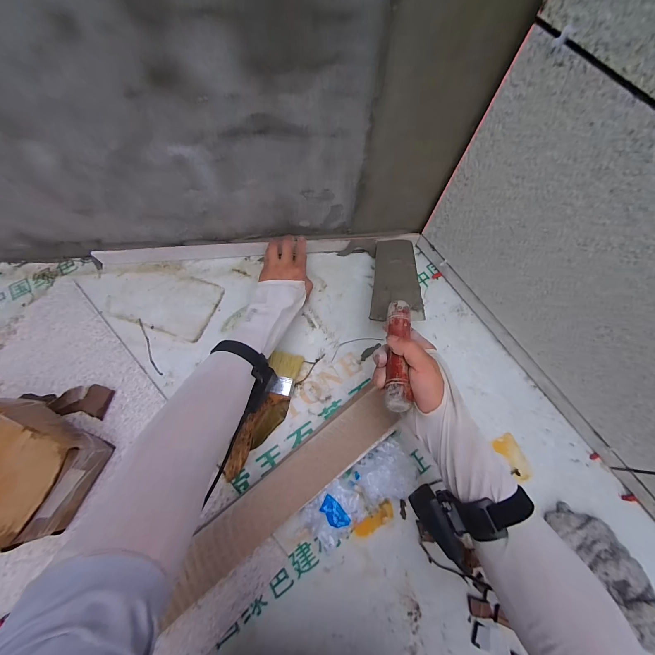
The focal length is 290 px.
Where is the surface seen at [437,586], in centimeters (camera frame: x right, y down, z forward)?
(15.1, 35.5, 40.0)

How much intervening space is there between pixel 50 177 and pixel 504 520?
70.4 cm

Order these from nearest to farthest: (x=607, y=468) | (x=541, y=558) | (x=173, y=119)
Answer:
(x=541, y=558) < (x=173, y=119) < (x=607, y=468)

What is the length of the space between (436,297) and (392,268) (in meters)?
0.117

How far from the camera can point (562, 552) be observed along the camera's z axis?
267mm

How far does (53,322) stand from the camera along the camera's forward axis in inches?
20.77

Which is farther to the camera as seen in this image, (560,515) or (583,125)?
(560,515)

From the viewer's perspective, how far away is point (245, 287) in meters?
0.540

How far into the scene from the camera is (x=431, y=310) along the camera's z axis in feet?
1.776

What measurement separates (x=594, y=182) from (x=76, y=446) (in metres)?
0.659

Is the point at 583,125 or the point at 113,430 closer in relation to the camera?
the point at 583,125

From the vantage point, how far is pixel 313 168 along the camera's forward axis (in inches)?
17.05

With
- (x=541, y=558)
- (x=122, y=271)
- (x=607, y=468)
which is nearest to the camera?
(x=541, y=558)

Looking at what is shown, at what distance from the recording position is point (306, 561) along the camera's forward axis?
1.336ft

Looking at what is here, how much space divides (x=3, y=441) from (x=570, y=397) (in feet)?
2.588

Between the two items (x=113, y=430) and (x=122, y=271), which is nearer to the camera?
(x=113, y=430)

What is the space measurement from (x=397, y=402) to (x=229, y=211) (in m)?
0.394

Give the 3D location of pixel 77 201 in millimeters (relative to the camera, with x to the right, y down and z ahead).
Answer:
(-379, -191, 442)

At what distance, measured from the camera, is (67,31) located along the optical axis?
25.4cm

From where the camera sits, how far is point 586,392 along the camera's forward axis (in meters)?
0.418

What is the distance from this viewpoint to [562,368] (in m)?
0.432

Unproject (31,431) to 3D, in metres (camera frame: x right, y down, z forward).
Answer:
(-0.380, 0.134, 0.374)

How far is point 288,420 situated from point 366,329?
0.668 ft
